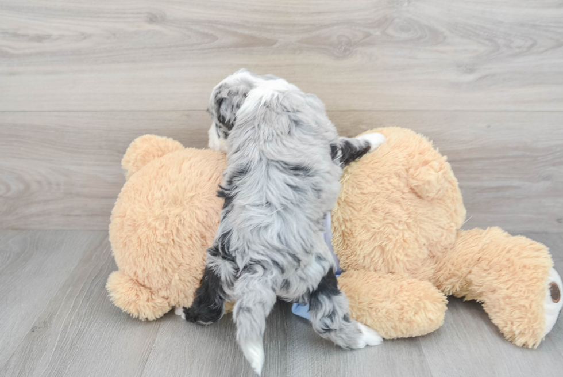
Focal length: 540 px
Question: What's the 3D distance the point at [60, 129] to the tan teddy bear near [365, 242]?
Answer: 545 millimeters.

Question: Q: distance between the point at [21, 176] and the point at [311, 242]?
Answer: 588 millimeters.

Question: What's the distance to the point at [21, 176] from the camera position?
Answer: 959 millimeters.

Question: Estimate the camera's range to the tan teddy bear.
Answer: 749 millimeters.

Question: So how far away from us is the point at [60, 129] in this picture?
Answer: 916 millimeters.

